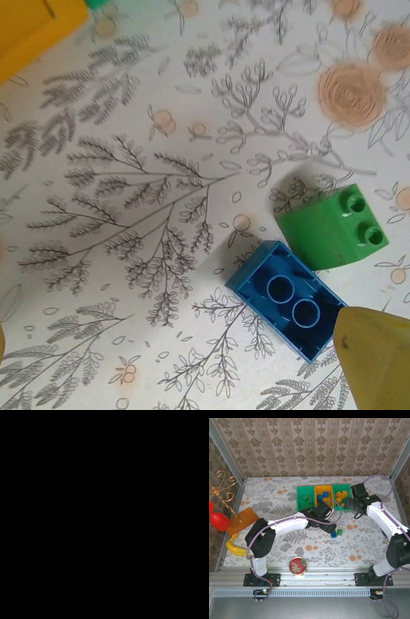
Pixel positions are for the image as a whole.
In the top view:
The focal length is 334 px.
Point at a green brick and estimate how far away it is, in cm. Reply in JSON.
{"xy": [331, 226], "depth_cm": 15.1}
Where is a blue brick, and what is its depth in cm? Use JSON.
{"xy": [286, 299], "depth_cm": 15.1}
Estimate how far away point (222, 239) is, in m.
0.17
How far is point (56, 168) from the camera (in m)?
0.17
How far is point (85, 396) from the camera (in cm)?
16.3
